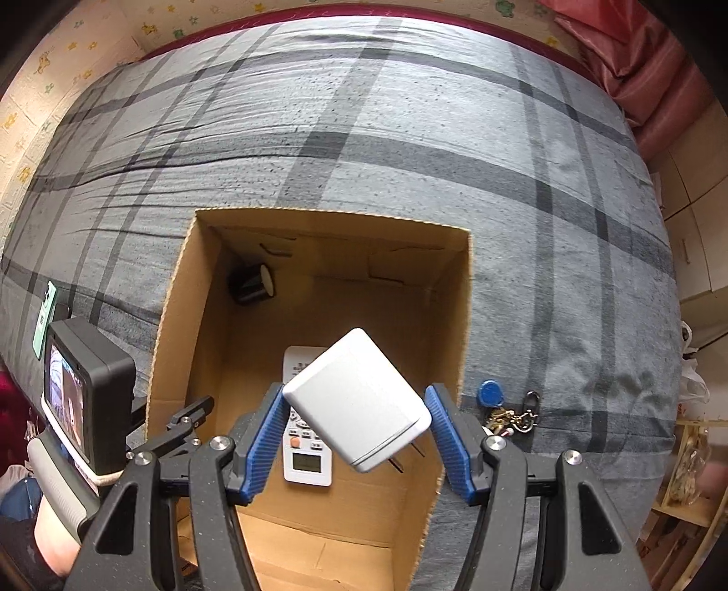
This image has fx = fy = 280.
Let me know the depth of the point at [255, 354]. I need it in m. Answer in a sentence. The point at [255, 354] sits 0.273 m from the camera.
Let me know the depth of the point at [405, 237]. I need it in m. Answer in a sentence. The point at [405, 237] sits 0.189 m from the camera.
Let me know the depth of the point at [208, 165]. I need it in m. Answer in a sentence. The point at [208, 165] sits 0.341 m from the camera.
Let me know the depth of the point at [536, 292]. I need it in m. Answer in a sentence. The point at [536, 292] sits 0.273 m from the camera.
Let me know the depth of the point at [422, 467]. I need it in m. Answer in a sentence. The point at [422, 467] sits 0.205 m from the camera.
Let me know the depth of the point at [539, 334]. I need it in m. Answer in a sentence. The point at [539, 334] sits 0.264 m from the camera.
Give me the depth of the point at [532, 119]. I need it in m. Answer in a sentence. Relative to the camera, the point at [532, 119] sits at a depth of 0.326 m.
